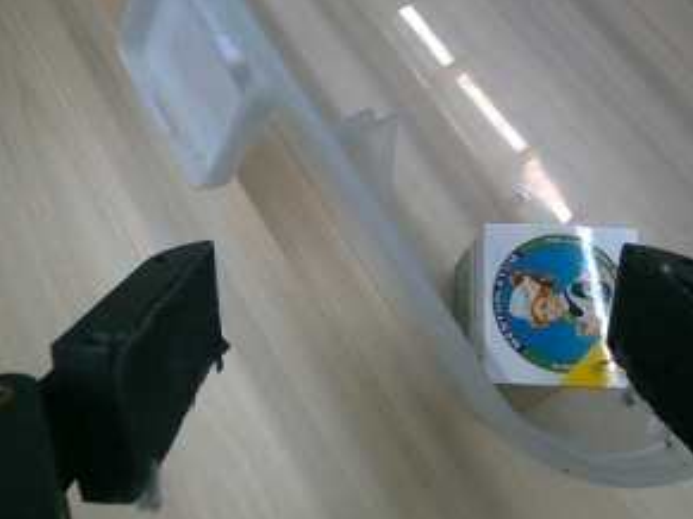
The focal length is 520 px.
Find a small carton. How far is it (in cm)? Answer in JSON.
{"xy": [534, 277], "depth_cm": 14.5}
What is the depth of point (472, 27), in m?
0.245
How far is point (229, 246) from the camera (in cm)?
21.7
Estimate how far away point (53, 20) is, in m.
0.248
